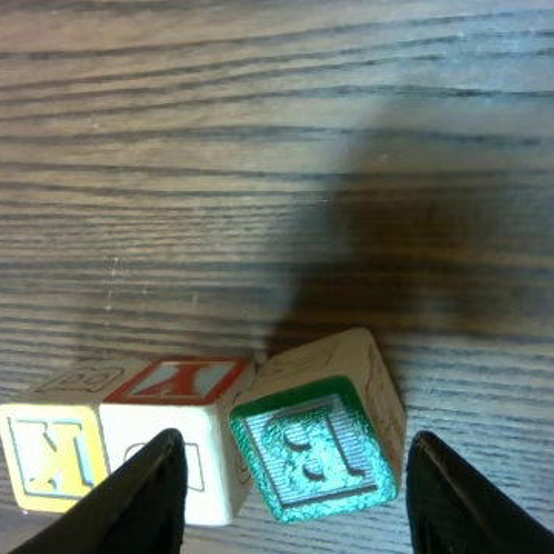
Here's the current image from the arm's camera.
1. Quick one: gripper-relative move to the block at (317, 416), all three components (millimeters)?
right: 5mm, up: 3mm, forward: 9mm
